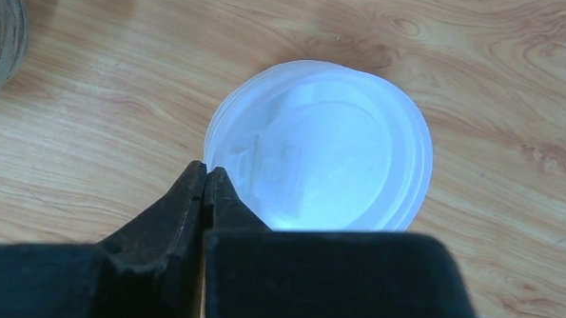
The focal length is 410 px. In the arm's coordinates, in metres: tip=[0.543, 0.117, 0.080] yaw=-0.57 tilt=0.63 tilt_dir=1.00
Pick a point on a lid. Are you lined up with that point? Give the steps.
Lid: pixel (318, 139)
Where the gripper would land if lowered straight down: (212, 130)
Gap right in the picture ≈ 0.045 m
Gap up in the picture ≈ 0.006 m, ignoring height (the point only appears below the landing spot because of the viewpoint)
Picture right, in the arm's axes = (cos(yaw), sin(yaw)) = (cos(-0.57), sin(-0.57)) = (0.842, -0.540)
Picture up, in the arm's axes = (-sin(yaw), cos(yaw)) = (0.540, 0.842)
Move = gap right × picture right + gap up × picture up = 0.045 × (0.842, -0.540) + 0.006 × (0.540, 0.842) = (0.041, -0.019) m
New position = tip + move = (0.543, 0.117) + (0.041, -0.019) = (0.584, 0.098) m
Distance to move = √(0.041² + (-0.019)²) = 0.045 m
Lined up (within 0.02 m)? 0.045 ≥ 0.02, so no
